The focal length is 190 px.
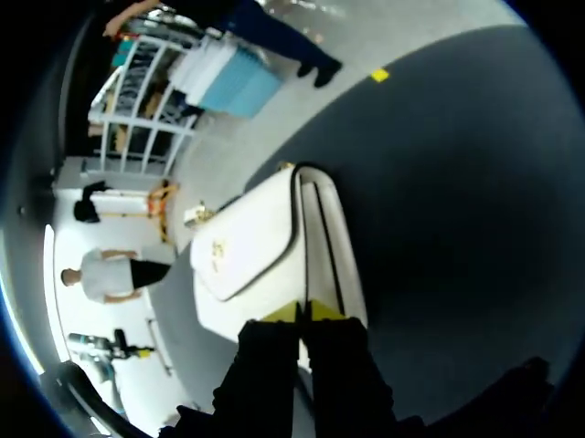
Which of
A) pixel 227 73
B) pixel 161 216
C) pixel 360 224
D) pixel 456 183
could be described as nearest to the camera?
pixel 456 183

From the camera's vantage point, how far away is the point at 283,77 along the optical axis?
1.306m

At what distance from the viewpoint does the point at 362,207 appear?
15.5 cm

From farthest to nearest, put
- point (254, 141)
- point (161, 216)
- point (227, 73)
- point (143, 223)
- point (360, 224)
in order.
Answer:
1. point (161, 216)
2. point (143, 223)
3. point (254, 141)
4. point (227, 73)
5. point (360, 224)

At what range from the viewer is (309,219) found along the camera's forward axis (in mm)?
143

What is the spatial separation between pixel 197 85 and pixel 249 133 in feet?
2.150

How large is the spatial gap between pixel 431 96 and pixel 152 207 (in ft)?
12.453

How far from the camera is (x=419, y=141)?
124 mm

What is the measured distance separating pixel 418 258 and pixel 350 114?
0.463ft

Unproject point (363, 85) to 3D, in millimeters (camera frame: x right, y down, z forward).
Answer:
(60, -141, 148)

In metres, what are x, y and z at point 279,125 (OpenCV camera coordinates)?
(-0.171, -0.761, 1.301)

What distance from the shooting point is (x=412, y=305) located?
0.415 feet

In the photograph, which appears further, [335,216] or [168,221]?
[168,221]

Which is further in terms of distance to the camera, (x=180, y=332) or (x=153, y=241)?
(x=153, y=241)

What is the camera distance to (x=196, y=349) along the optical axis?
1.346 ft

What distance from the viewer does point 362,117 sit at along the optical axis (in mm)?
152

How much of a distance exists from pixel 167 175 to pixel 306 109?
126.99 inches

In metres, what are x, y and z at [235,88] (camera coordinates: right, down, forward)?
(-0.502, -1.048, 1.121)

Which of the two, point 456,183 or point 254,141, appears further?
point 254,141

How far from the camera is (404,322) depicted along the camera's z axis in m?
0.129

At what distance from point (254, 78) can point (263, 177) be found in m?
1.423

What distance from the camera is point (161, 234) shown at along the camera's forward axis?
2.683 meters

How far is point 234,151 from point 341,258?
179.2 cm
